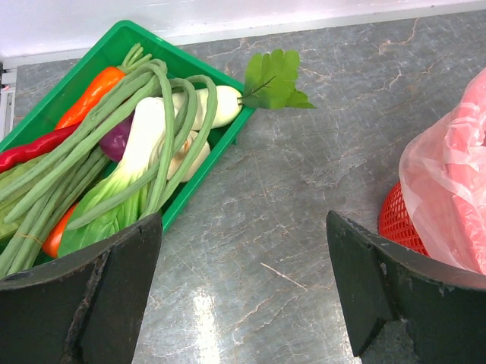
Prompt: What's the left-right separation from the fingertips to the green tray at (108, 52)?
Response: About 19.9 cm left, I think.

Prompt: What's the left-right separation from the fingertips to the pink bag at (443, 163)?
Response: About 14.1 cm right, I think.

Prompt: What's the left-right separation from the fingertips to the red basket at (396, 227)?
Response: About 17.4 cm right, I think.

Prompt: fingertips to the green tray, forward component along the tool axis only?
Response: The green tray is 34.5 cm ahead.

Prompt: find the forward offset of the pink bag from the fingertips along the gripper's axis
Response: About 6.3 cm.

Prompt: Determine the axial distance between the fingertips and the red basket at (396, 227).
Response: Still 9.9 cm.

